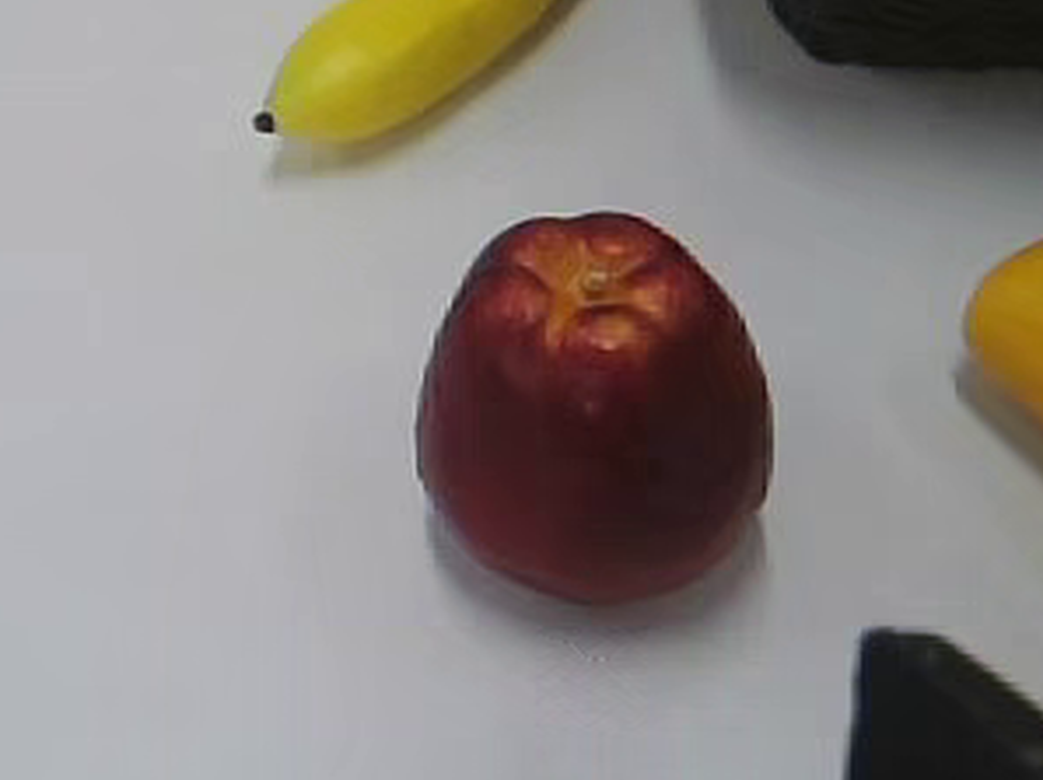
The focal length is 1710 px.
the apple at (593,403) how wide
Around 2.7 inches.

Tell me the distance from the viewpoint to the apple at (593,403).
Around 12.1 inches.

